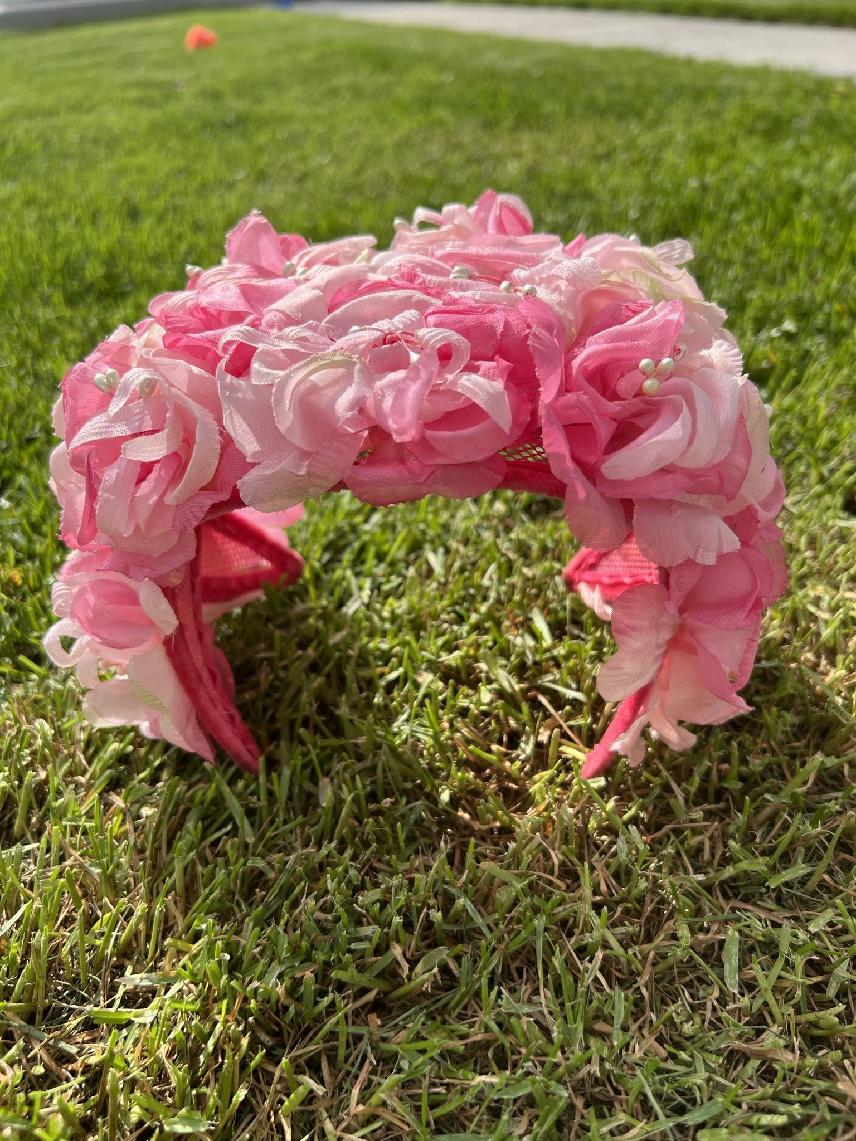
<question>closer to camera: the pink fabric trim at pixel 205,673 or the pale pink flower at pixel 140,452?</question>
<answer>pale pink flower</answer>
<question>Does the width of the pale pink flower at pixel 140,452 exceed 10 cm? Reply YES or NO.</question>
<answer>NO</answer>
